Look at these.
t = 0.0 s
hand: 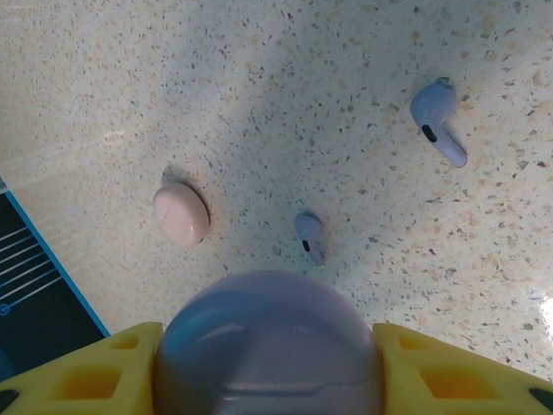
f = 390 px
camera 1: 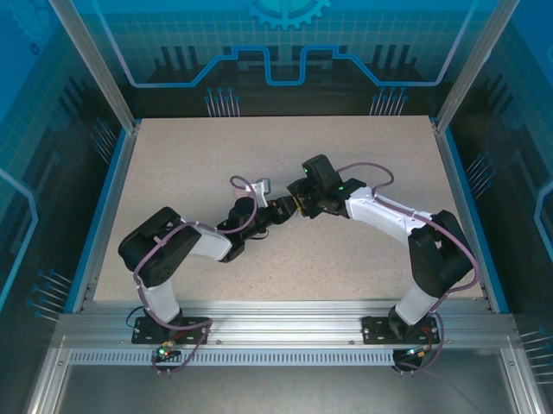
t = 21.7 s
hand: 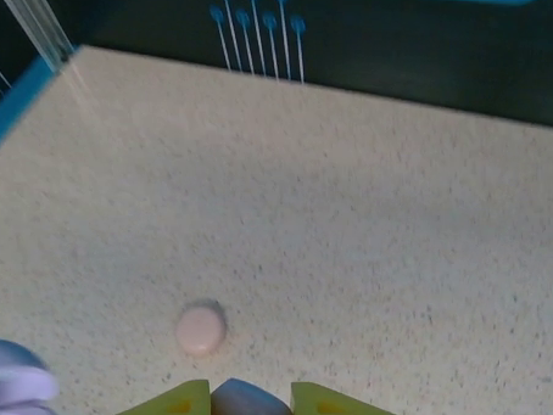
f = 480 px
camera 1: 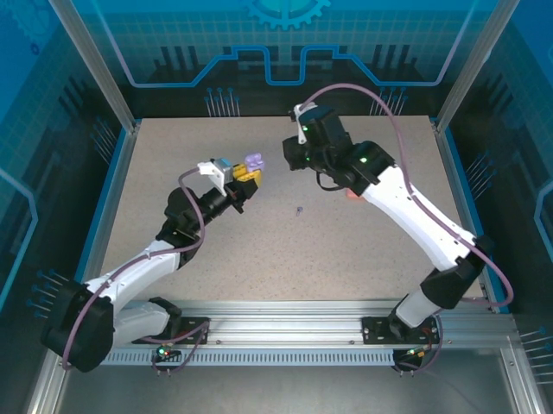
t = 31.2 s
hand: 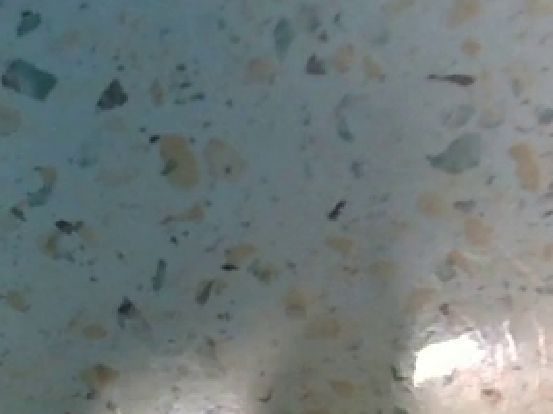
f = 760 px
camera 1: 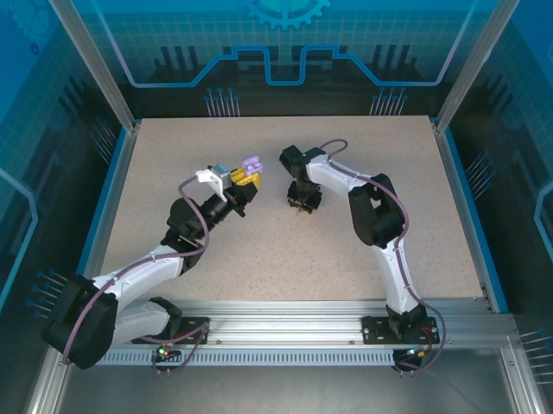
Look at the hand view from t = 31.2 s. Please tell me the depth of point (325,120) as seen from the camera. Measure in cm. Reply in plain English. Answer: The camera sees point (325,120) at a depth of 7.2 cm.
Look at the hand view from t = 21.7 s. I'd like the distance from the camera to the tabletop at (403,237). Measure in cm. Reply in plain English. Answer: As far as I can tell, the tabletop at (403,237) is 50.0 cm from the camera.
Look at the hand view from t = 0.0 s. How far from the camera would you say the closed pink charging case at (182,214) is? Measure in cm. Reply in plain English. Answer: Looking through the camera, the closed pink charging case at (182,214) is about 27.3 cm away.
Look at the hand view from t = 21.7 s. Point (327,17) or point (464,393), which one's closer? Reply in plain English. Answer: Looking at point (464,393) and point (327,17), the camera sits closer to point (464,393).
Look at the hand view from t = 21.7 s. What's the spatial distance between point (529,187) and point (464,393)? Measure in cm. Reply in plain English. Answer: The direct distance between point (529,187) and point (464,393) works out to 23.3 cm.
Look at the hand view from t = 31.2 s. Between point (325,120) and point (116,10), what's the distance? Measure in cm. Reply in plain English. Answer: In the real scene, point (325,120) and point (116,10) are separated by 2.1 cm, point to point.
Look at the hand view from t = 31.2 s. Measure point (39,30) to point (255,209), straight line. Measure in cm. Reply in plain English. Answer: From point (39,30) to point (255,209) it is 2.6 cm.
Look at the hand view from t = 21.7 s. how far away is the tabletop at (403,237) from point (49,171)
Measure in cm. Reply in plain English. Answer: The Euclidean distance from point (49,171) to the tabletop at (403,237) measures 45.6 cm.
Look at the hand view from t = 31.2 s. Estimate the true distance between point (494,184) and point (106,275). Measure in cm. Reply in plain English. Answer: The direct distance between point (494,184) and point (106,275) works out to 3.8 cm.
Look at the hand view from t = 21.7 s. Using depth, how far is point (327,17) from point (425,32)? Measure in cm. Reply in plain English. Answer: The distance of point (327,17) from point (425,32) is about 11.0 cm.
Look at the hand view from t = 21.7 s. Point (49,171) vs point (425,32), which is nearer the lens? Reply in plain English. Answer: The nearer to the camera, of point (49,171) and point (425,32), is point (425,32).
